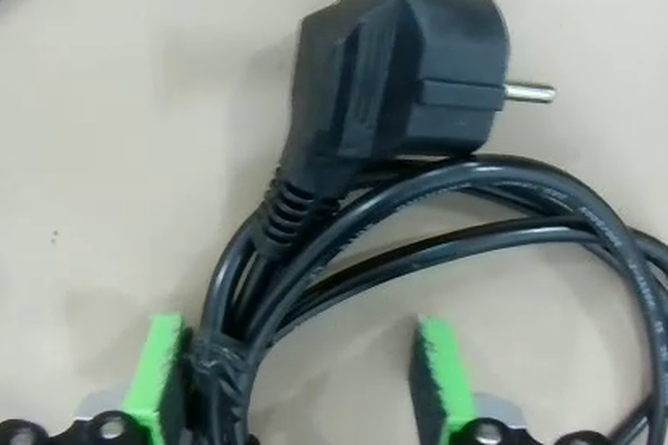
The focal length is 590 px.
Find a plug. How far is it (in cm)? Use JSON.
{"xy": [402, 62], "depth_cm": 10.7}
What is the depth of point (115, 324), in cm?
15.3
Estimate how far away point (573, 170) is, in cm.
14.9
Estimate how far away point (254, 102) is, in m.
0.141
